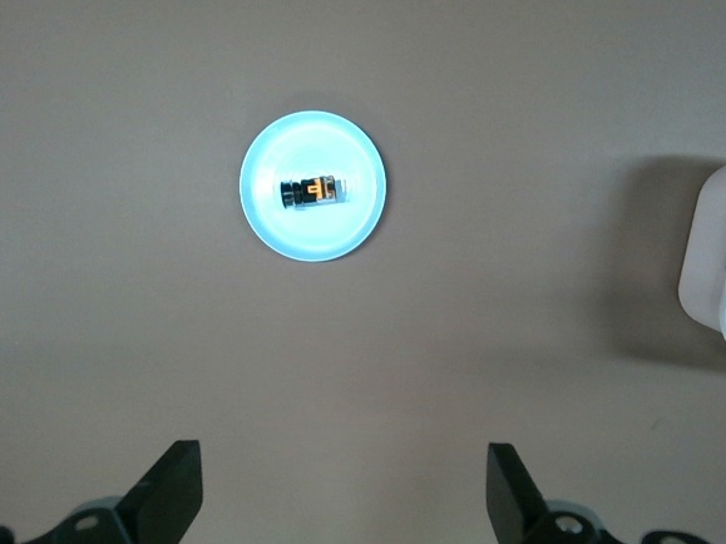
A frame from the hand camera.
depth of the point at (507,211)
~605 millimeters
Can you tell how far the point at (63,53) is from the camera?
~639 millimeters
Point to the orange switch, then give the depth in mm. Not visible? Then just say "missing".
(317,188), 592 millimeters
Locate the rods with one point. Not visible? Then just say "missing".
missing
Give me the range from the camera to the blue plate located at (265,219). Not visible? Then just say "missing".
~626 millimeters
